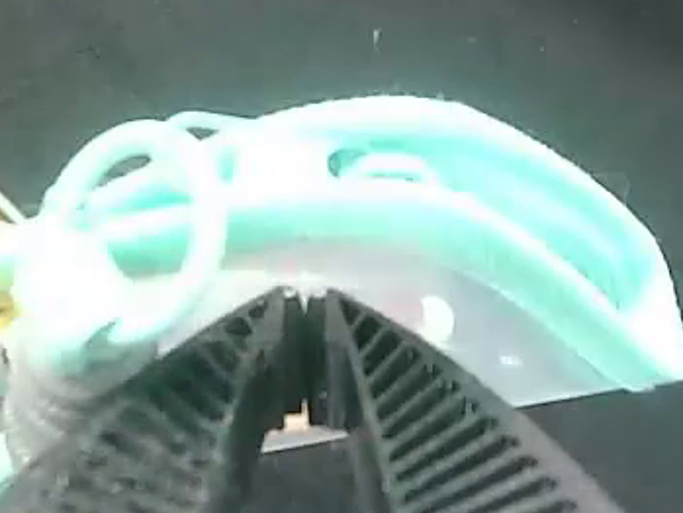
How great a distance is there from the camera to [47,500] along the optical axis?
0.090 meters

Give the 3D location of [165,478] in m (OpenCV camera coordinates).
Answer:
(-0.018, 0.022, 0.094)

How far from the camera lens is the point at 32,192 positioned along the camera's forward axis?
1.062 ft

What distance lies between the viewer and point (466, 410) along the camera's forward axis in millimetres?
105

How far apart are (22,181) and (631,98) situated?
0.268 metres

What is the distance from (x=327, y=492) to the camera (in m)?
0.302

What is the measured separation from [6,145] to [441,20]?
19.6cm

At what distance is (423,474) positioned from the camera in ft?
0.319

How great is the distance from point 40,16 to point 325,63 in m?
0.116

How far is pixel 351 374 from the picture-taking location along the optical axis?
11.5cm

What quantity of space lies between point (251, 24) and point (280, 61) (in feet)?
0.072

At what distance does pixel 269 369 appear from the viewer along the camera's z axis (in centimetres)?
11.8

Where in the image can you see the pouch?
(507, 216)

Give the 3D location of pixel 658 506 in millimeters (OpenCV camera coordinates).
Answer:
(114, 89, 325)

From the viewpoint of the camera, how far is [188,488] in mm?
92
